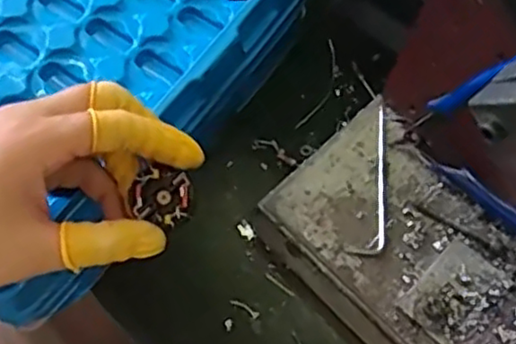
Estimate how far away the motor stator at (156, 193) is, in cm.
31.6
